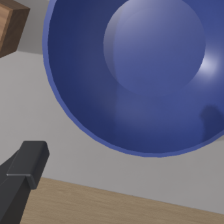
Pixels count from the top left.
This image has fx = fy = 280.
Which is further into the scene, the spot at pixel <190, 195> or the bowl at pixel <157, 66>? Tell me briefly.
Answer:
The spot at pixel <190, 195> is more distant.
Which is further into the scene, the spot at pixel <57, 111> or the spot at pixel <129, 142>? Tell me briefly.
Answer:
The spot at pixel <57, 111> is more distant.
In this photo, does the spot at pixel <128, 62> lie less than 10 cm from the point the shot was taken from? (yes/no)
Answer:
No.
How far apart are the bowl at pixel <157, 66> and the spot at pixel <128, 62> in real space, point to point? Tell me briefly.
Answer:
Around 2.0 cm.
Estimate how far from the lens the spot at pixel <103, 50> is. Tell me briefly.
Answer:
Approximately 18.9 cm.
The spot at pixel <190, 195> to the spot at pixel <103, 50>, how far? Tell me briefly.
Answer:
~13.8 cm
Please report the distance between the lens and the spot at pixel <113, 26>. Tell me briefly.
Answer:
Approximately 18.3 cm.
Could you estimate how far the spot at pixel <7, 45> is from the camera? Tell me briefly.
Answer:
It's 17.7 cm away.
